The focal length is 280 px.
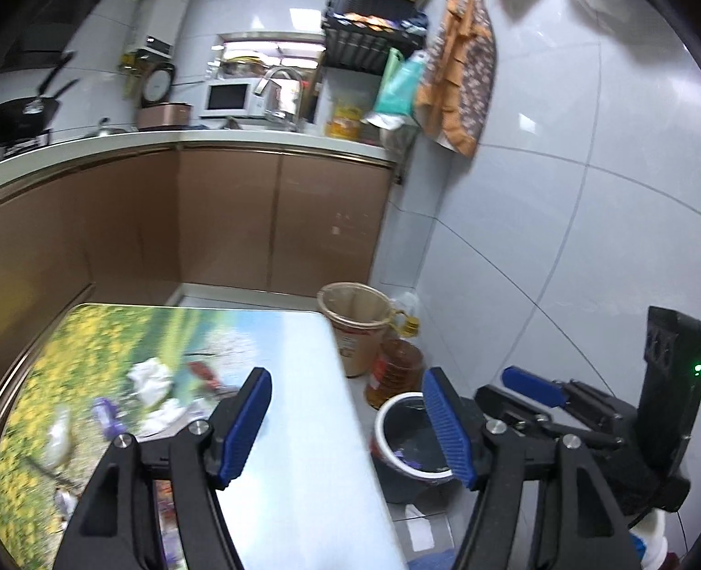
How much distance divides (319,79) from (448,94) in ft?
3.084

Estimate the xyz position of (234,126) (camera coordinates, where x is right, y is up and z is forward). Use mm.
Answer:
(-547, 765, 1104)

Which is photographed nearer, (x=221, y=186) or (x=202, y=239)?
(x=221, y=186)

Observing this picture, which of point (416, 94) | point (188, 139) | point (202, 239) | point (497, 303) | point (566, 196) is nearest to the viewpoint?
point (566, 196)

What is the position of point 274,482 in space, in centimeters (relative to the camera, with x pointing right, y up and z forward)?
(-8.6, -22.2, 25.0)

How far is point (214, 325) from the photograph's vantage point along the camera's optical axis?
0.464 metres

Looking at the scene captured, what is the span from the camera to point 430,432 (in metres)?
0.669

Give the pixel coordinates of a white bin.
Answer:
[382,430]

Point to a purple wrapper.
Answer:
(108, 414)

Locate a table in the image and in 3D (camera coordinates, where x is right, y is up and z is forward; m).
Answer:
[297, 346], at (-0.090, -0.104, 0.465)

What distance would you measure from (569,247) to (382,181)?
816 mm

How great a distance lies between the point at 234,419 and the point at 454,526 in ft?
2.710

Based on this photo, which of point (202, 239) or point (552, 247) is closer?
point (552, 247)

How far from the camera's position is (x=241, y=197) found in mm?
1057

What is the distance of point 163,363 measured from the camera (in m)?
0.358

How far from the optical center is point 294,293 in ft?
4.266

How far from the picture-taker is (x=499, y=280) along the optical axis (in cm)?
60.7

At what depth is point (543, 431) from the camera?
111 millimetres

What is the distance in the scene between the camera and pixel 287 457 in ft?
0.933

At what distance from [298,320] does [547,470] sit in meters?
0.497

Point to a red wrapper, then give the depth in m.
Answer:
(204, 372), 0.332 m
